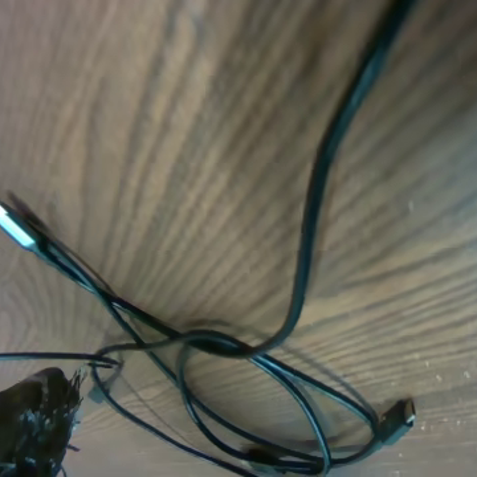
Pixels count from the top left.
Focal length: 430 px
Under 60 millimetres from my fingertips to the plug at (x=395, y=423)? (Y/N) N
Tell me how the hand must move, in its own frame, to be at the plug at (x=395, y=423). right by 51 millimetres, down by 102 millimetres, forward by 84 millimetres
